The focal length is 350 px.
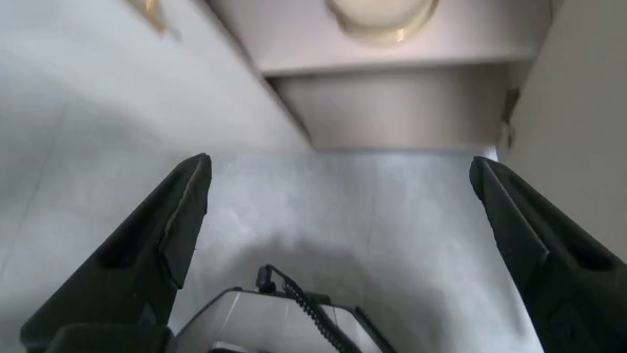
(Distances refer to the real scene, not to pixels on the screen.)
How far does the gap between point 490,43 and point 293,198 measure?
59.5 centimetres

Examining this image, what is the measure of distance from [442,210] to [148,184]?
736mm

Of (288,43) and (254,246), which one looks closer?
(288,43)

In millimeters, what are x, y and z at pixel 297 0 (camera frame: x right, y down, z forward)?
(-25, -294, 567)

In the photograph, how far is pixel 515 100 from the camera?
1.820ft

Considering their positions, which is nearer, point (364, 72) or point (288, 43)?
point (288, 43)

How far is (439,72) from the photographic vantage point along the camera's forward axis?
74.0 centimetres

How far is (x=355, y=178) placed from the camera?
865mm

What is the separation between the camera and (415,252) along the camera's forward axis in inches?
30.11

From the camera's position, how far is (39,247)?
0.66m

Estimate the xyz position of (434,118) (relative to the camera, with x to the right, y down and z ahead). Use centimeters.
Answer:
(25.9, -12.3, 71.9)

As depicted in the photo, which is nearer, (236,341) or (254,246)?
(236,341)

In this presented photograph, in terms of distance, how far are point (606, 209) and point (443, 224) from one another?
1.632 ft

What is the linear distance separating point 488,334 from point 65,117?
94.9cm

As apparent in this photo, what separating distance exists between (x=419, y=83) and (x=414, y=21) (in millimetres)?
296

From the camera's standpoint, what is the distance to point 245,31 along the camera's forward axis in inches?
22.55

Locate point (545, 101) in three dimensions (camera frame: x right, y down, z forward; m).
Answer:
(0.269, -0.087, 0.387)

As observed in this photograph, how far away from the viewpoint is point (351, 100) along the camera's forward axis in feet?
2.60

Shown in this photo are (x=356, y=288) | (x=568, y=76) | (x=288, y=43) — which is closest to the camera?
(x=568, y=76)

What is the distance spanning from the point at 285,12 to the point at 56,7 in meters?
0.31

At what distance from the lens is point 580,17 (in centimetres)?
29.1

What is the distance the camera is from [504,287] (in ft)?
2.25

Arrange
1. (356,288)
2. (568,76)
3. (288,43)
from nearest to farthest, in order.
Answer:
1. (568,76)
2. (288,43)
3. (356,288)
